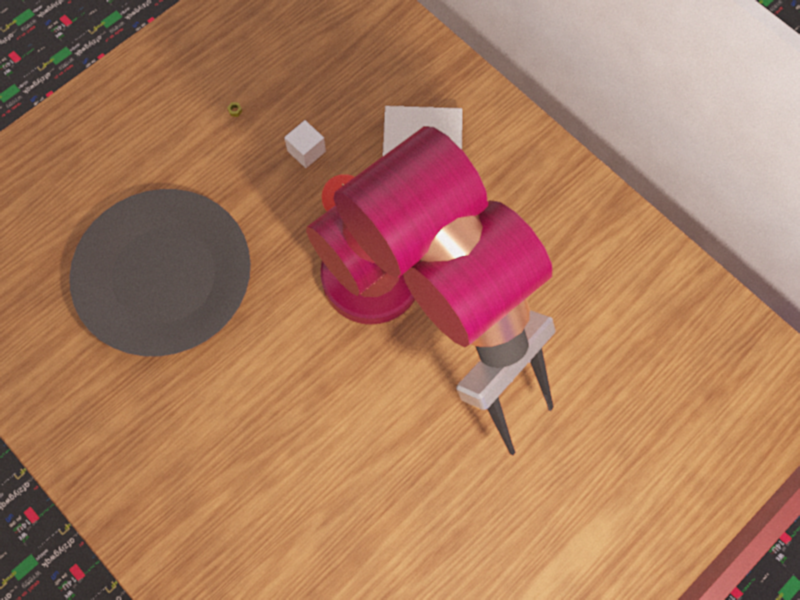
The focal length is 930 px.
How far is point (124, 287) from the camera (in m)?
1.34
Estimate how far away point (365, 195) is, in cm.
91.4
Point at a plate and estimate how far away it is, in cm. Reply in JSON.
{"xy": [160, 272], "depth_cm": 134.6}
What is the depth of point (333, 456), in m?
1.26
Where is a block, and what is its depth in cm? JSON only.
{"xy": [305, 144], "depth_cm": 137.6}
